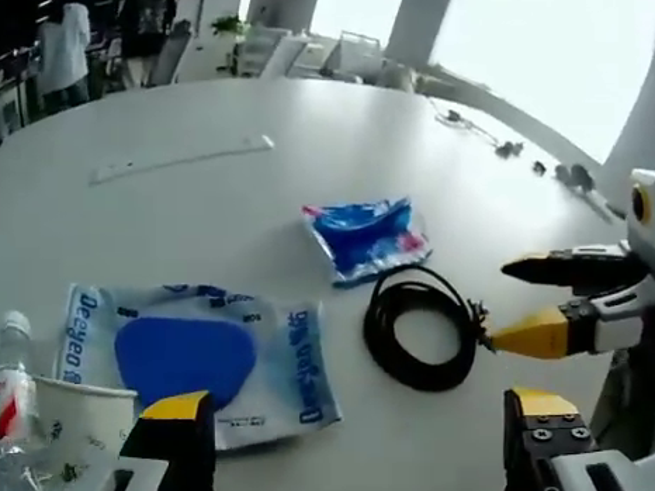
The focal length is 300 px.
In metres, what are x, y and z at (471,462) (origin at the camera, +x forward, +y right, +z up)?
(0.158, 0.105, -0.159)

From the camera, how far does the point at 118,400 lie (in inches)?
4.06

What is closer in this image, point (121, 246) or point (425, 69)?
point (121, 246)

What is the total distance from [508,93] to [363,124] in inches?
77.84

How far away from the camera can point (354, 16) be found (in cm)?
288.6

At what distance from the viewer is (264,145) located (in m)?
0.472

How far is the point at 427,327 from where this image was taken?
0.253m

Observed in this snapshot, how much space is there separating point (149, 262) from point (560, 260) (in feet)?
1.192

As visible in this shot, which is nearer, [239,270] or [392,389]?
[392,389]

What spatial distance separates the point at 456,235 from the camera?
0.379 m

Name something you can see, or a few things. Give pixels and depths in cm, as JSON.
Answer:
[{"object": "table", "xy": [294, 134], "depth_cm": 53.1}]

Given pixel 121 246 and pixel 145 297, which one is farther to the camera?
pixel 121 246

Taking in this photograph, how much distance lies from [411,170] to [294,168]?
21.2 cm

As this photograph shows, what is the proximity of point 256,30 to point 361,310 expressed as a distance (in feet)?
10.781

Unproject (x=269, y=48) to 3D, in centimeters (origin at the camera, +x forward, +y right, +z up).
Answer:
(259.2, -64.4, 206.4)

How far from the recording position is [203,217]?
309 mm

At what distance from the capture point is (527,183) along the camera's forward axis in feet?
2.217

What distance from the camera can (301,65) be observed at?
2.498m
